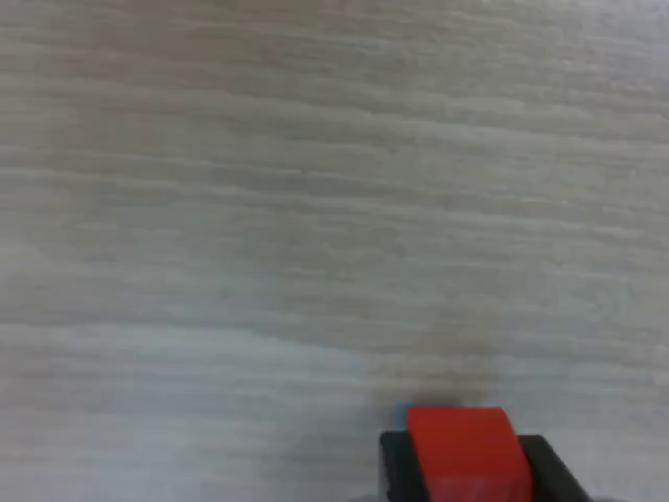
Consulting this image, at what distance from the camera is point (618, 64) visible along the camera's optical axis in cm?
14.4

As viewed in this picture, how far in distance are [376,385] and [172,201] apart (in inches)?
2.88

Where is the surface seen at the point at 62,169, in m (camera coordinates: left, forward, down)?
(0.063, 0.149, -0.019)

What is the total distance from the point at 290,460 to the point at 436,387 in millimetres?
47

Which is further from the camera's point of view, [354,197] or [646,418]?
[646,418]

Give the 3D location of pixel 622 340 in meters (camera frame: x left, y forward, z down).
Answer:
(-0.077, 0.172, 0.023)

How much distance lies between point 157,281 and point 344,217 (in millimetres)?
50

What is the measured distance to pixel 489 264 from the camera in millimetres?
162

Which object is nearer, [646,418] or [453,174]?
[453,174]

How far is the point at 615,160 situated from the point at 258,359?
0.102 meters

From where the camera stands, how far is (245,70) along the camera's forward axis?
0.465ft

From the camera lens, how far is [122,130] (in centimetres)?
14.6

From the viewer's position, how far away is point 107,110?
144 millimetres

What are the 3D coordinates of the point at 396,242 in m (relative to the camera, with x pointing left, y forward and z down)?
(-0.016, 0.159, -0.003)

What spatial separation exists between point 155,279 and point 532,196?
0.312ft

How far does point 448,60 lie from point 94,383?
12.2cm

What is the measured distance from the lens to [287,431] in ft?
0.590

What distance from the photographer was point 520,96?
0.146m

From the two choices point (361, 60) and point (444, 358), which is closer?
point (361, 60)

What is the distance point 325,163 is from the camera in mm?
150

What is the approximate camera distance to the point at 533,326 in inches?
6.68
